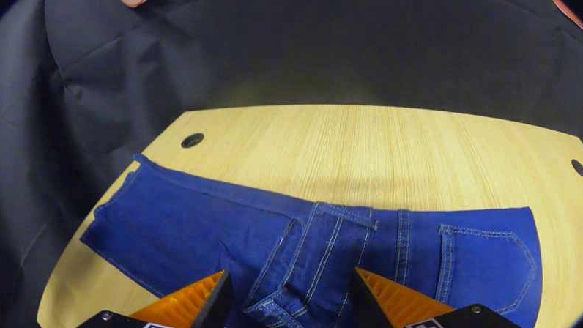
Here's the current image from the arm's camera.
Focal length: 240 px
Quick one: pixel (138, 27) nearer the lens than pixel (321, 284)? No.
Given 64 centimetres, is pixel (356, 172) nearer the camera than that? Yes.
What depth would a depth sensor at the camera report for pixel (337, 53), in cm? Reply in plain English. Around 37.8 centimetres.
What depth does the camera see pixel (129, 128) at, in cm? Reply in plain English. Roughly 61.3 centimetres.
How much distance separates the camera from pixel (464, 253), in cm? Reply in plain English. Approximately 15.3 centimetres.
